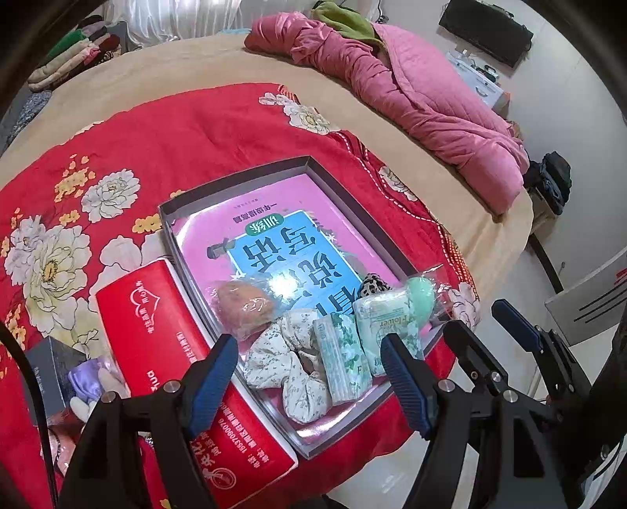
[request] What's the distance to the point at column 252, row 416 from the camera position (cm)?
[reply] Around 12.9 centimeters.
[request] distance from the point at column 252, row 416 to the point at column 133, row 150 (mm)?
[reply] Around 438 millimeters.
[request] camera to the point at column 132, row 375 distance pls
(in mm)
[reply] Around 112 millimeters.
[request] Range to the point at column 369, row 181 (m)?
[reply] Around 0.363 meters.
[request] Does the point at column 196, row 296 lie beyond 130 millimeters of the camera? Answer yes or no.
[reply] Yes.
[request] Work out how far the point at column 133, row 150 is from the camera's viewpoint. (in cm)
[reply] Around 29.1 centimeters.
